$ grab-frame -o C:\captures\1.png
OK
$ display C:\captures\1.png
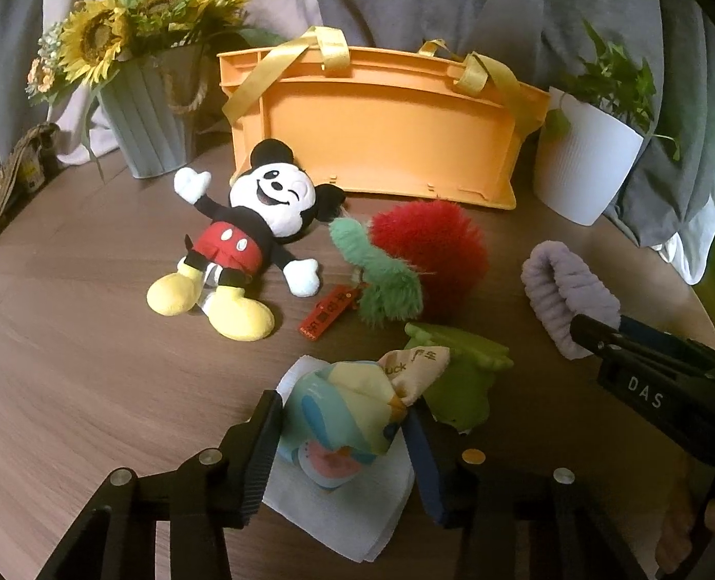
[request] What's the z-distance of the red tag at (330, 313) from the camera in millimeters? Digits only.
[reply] 182
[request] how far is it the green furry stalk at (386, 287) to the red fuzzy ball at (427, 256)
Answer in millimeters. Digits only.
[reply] 28
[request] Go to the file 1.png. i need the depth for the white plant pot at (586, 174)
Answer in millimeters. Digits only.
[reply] 280
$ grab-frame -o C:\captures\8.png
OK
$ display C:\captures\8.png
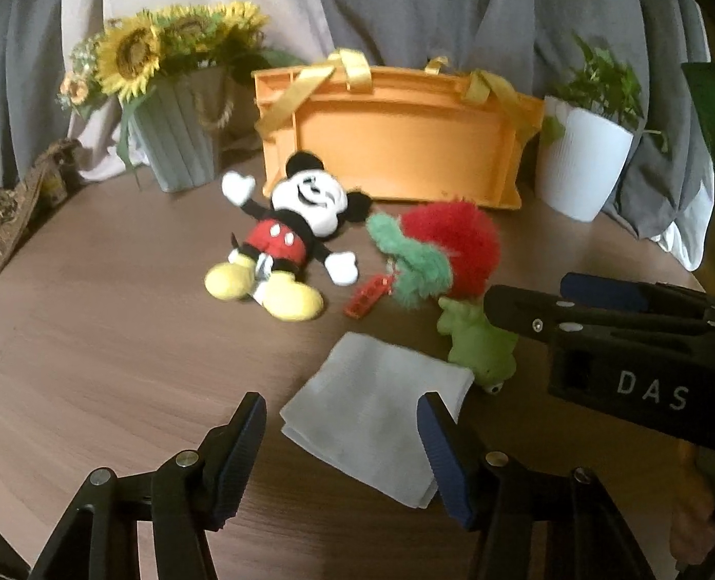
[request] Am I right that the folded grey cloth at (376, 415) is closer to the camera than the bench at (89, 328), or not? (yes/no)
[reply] Yes.
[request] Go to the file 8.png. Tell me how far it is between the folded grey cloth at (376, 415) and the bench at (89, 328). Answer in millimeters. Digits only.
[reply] 228
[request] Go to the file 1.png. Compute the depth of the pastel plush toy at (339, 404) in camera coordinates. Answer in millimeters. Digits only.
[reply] 100
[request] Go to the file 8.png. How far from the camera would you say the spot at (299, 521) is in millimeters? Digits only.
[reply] 108
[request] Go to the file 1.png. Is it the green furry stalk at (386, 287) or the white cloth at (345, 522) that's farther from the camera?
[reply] green furry stalk
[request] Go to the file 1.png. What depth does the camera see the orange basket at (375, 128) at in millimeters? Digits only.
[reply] 245
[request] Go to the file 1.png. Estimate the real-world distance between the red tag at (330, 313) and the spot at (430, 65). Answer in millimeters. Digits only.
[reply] 204
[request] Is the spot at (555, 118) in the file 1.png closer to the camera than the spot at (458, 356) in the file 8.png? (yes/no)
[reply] No.
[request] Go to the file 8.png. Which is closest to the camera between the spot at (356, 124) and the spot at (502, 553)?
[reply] spot at (502, 553)
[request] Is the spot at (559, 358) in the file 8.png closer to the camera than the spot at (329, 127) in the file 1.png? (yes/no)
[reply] Yes.
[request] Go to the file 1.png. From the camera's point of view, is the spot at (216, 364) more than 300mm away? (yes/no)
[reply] No.
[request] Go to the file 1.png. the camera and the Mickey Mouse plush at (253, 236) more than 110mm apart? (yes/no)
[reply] Yes.
